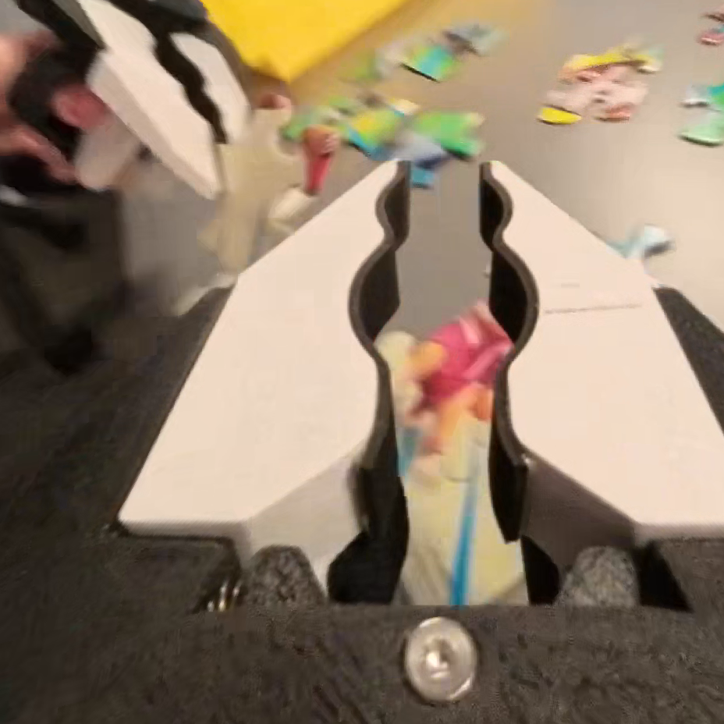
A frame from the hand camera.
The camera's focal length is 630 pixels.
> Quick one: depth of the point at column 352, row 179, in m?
0.327
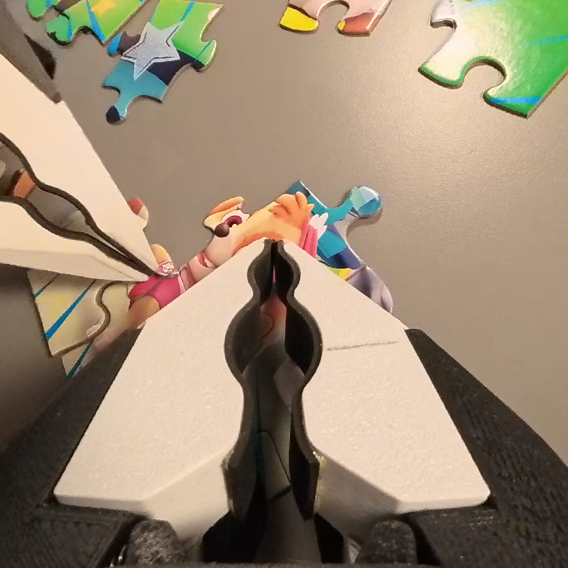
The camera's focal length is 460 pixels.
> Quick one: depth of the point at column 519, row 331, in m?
0.131
